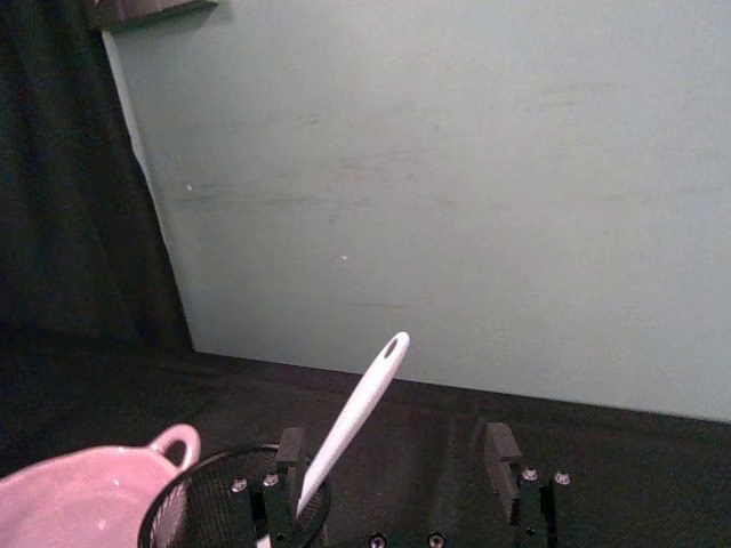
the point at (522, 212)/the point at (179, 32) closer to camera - The point at (522, 212)
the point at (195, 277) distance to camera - 96.6 centimetres
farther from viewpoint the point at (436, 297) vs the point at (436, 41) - The point at (436, 297)
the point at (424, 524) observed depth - 31.8 centimetres
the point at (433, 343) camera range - 80.6 centimetres
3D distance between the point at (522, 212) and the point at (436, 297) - 20.0 centimetres
